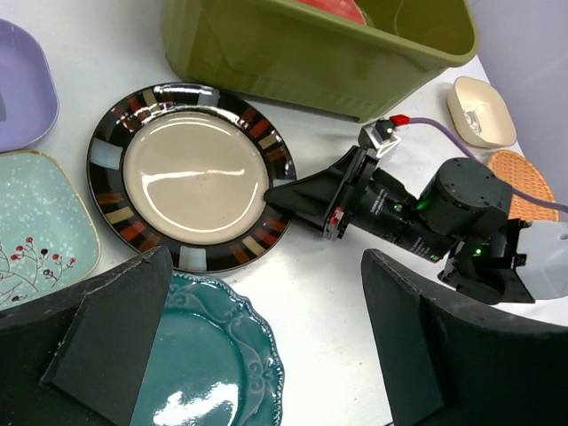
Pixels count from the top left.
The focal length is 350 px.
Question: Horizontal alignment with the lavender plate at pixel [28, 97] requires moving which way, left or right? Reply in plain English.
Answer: Confirmed: left.

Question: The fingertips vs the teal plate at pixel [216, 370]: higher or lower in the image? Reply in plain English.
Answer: The fingertips are higher in the image.

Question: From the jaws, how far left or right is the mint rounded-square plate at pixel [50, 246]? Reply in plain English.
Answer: From here, 19.7 cm to the left.

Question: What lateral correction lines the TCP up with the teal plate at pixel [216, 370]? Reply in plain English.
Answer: 5.3 cm to the left to line up with the teal plate at pixel [216, 370].

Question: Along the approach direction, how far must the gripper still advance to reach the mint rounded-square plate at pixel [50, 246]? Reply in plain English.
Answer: 9.0 cm.

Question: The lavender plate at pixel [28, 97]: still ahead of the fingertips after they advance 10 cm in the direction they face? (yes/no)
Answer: yes

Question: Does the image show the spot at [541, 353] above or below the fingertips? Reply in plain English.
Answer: In the image, the spot at [541, 353] is below the fingertips.

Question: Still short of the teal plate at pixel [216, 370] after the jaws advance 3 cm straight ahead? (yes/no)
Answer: no

